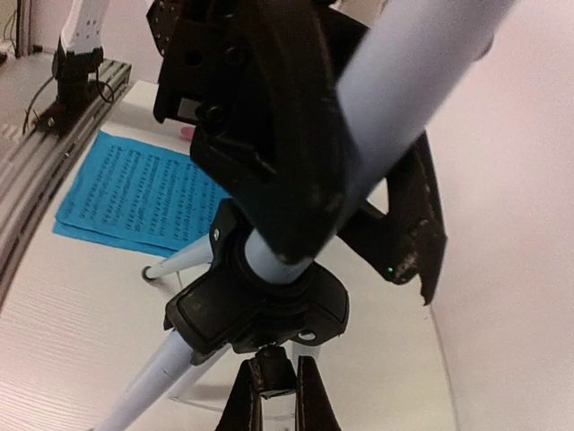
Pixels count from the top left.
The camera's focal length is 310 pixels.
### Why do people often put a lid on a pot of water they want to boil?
The lid traps heat so the water boils faster.

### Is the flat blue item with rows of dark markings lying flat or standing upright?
Lying flat

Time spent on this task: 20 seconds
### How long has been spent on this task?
20 seconds

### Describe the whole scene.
A stand with pale tubes and black joints fills the middle of the view, above a light table with a flat blue item marked with dark rows. A metal rail and part of another mechanical device are at the upper left, and a plain white surface is on the right. Black gripper fingers poke in at the bottom edge.

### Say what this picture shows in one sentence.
A close-up view of a black and pale grey stand with tubular legs, seen from a gripper above a light-coloured table.

### How far back from the lens is the surface at column 318, row 76 in centimetres? Number only.
5.5

